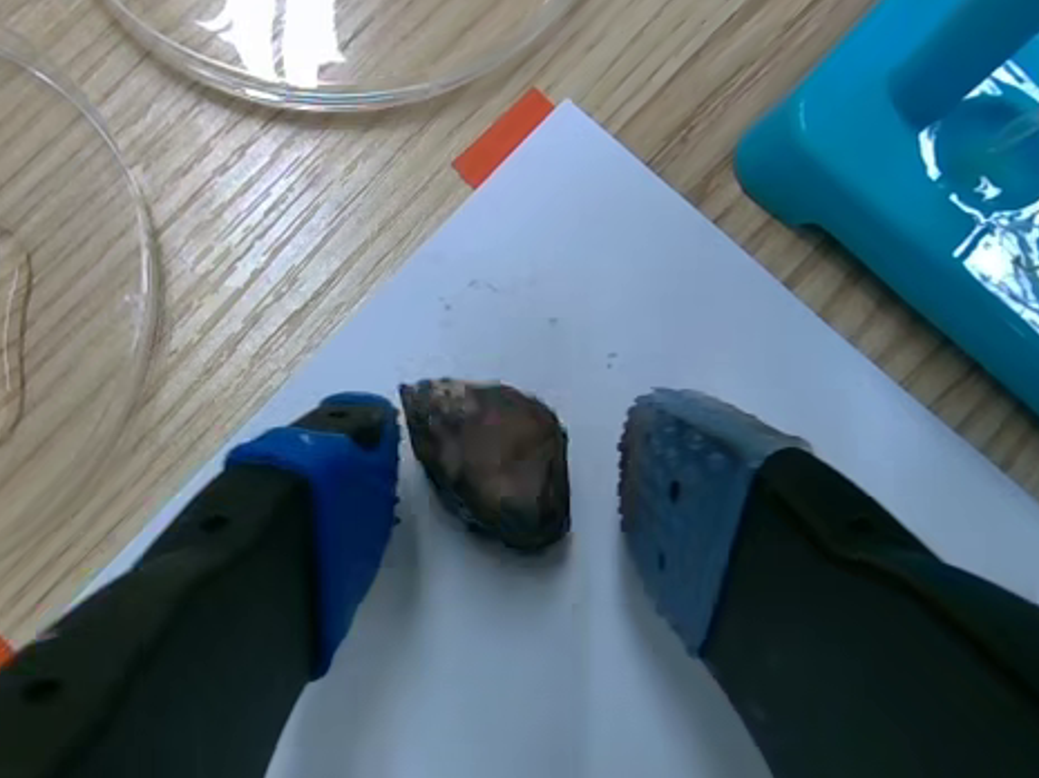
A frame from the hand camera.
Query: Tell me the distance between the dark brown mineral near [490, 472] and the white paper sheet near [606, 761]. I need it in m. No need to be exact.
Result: roughly 0.04 m
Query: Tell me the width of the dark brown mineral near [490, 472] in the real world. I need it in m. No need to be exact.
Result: roughly 0.02 m
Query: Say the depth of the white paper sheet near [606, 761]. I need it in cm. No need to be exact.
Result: roughly 12 cm
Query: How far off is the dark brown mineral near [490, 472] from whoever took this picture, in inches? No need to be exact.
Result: roughly 5 in
